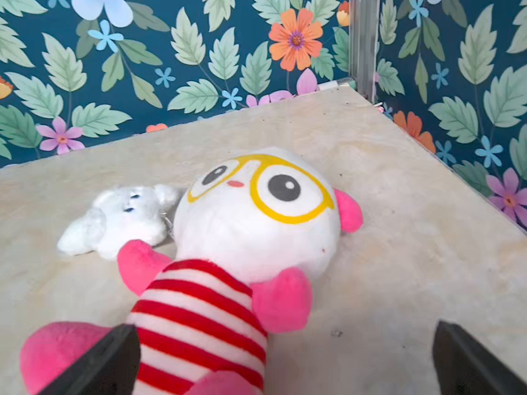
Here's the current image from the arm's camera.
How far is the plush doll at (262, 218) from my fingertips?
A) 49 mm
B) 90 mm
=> B
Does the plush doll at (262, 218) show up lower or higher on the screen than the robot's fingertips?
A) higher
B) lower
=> A
